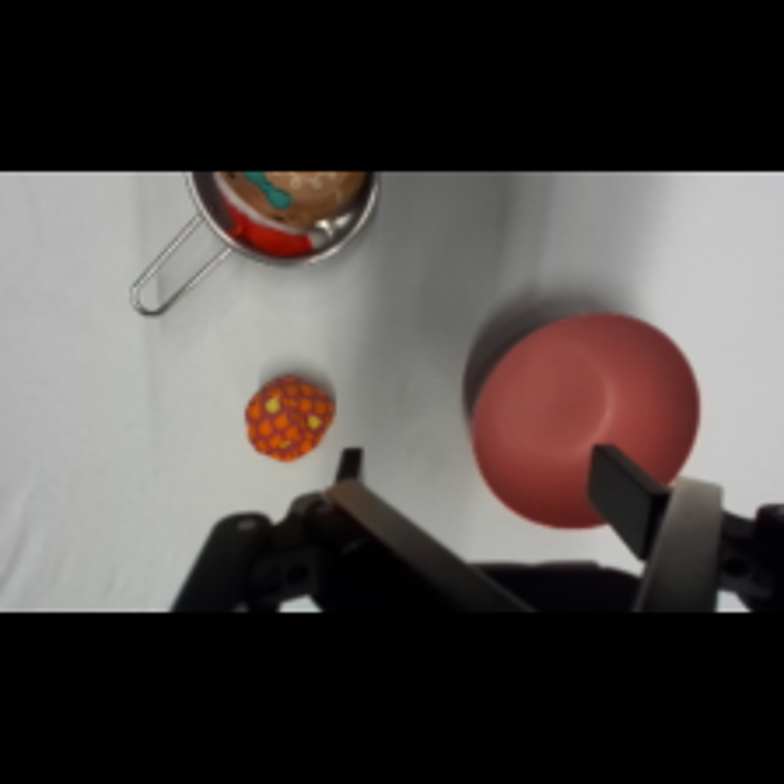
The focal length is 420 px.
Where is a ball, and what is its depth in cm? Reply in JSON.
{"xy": [288, 418], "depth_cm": 33.1}
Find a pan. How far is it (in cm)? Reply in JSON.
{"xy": [218, 229], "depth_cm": 29.9}
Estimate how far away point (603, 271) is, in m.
0.357
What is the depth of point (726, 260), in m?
0.357
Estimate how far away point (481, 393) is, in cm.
31.3
